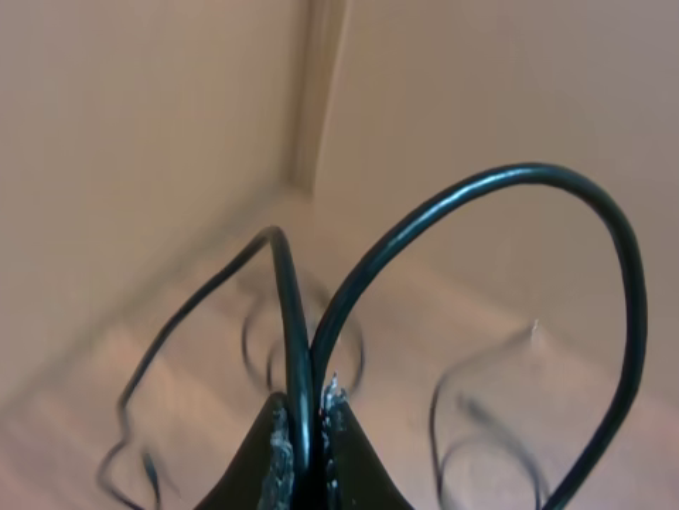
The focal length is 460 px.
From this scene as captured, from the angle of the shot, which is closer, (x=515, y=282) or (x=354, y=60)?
(x=354, y=60)

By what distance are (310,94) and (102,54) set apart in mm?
338

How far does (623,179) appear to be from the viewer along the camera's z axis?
0.529 m

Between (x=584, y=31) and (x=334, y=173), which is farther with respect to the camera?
(x=334, y=173)

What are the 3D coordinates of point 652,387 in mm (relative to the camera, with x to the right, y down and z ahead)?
(437, 185, 658)

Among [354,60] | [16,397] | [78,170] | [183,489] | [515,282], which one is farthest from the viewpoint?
[515,282]

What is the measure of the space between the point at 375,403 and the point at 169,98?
1.459ft

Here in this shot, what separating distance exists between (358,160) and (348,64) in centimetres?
14.5

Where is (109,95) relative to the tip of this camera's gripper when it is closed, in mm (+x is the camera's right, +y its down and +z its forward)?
(-224, -193, 350)

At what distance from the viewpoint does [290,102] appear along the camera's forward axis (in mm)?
730

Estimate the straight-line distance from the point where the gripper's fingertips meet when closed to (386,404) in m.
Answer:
0.523

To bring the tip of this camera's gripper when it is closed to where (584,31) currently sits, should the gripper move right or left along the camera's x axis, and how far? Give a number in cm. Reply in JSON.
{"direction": "right", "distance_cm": 25.3}

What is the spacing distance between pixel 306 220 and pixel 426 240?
206 mm

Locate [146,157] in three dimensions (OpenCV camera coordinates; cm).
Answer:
(-22.7, -11.4, 52.8)

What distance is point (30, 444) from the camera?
19.44 inches

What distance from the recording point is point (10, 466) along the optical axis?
476 millimetres

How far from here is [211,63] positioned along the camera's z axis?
543 millimetres

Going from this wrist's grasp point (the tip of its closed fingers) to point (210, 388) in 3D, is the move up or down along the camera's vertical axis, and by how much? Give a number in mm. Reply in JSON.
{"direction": "down", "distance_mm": 134}

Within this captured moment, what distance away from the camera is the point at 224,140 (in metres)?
0.637

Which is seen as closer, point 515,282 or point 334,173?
point 515,282

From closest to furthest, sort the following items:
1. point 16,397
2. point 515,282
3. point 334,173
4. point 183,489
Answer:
1. point 183,489
2. point 16,397
3. point 515,282
4. point 334,173

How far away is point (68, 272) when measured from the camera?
0.508 metres

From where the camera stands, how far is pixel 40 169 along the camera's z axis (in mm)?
419

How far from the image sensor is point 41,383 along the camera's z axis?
0.540 metres

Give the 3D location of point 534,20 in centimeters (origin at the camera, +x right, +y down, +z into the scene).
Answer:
(20.4, -24.7, 49.2)

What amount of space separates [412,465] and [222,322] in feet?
1.003

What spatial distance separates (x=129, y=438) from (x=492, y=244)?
0.537 m
